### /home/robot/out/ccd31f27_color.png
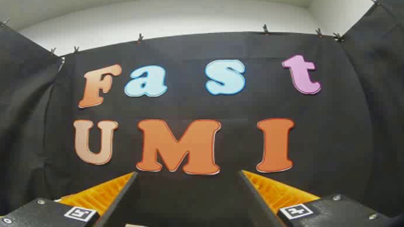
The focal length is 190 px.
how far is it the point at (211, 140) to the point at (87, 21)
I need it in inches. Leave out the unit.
68.7
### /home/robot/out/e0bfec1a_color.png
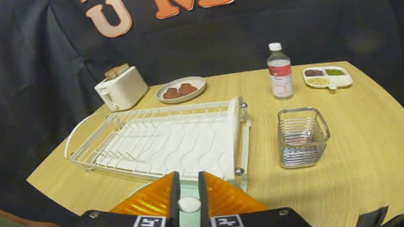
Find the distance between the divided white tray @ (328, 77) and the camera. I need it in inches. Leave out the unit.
19.1
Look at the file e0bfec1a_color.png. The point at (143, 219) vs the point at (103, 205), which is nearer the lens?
point at (143, 219)
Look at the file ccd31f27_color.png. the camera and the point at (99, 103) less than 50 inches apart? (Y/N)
Y
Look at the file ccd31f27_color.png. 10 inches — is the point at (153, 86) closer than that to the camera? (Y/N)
N
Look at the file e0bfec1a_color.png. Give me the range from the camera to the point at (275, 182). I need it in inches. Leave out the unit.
11.3
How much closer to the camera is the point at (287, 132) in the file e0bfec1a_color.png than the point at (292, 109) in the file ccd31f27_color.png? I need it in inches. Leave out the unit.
13.0
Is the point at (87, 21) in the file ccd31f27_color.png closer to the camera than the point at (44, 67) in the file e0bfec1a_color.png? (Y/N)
N
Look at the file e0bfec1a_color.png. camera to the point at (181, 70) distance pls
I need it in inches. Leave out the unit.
31.3
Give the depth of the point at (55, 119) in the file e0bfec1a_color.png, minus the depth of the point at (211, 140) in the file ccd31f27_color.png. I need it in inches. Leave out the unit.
8.2
